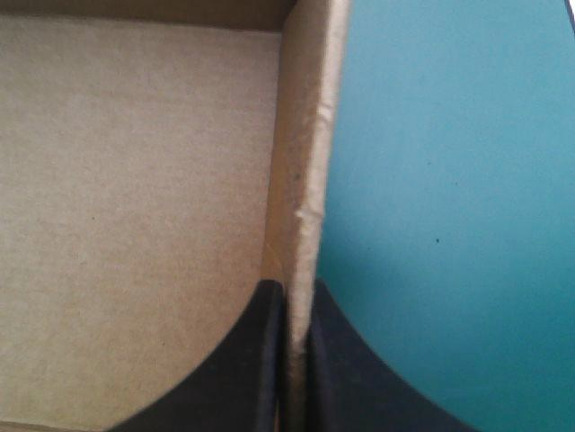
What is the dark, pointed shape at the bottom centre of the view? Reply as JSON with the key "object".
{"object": "gripper fingers"}
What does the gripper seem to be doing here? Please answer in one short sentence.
It seems to be reaching for or gripping the edge of a panel.
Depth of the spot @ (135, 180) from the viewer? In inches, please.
7.6
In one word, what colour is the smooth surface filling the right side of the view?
Teal
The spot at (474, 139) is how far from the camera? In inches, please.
7.7
